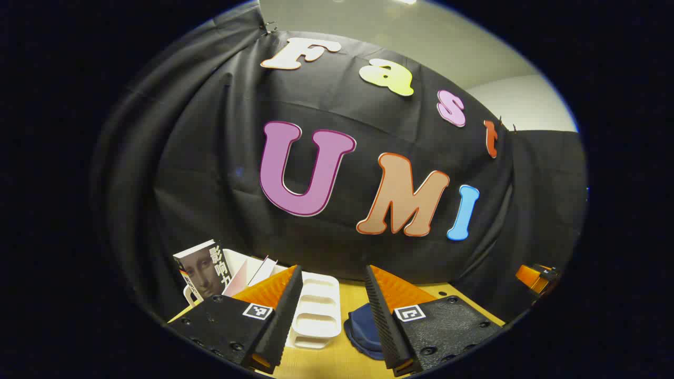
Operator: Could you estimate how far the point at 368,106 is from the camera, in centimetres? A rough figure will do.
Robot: About 47 centimetres from the camera.
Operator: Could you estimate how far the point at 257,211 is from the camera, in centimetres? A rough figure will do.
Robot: About 54 centimetres from the camera.
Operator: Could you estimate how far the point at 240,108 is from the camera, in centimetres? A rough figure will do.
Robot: About 46 centimetres from the camera.
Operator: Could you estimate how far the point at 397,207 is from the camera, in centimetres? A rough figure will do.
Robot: About 49 centimetres from the camera.
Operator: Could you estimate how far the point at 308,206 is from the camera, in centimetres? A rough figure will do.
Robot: About 51 centimetres from the camera.
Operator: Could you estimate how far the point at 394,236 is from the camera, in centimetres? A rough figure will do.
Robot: About 51 centimetres from the camera.
